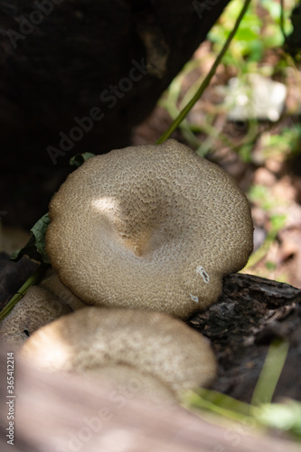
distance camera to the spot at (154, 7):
13 in
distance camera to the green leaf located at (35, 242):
12 in
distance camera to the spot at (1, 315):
12 in
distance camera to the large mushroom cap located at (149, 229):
12 in
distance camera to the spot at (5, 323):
11 in
